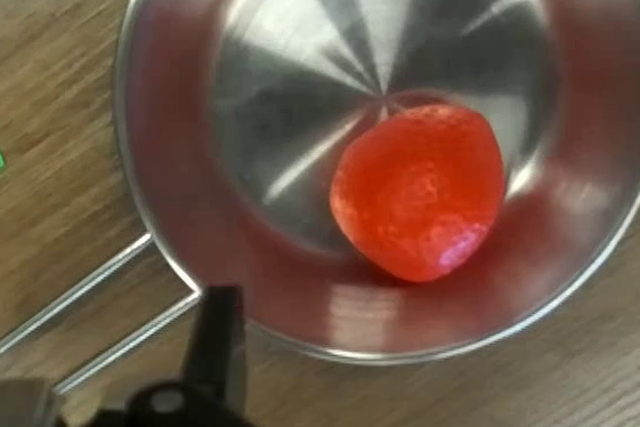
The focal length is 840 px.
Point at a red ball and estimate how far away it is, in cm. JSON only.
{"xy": [422, 194], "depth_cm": 23.3}
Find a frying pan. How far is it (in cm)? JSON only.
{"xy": [382, 17], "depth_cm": 23.2}
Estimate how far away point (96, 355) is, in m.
0.26
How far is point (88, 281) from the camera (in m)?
0.25
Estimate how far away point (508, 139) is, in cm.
24.4
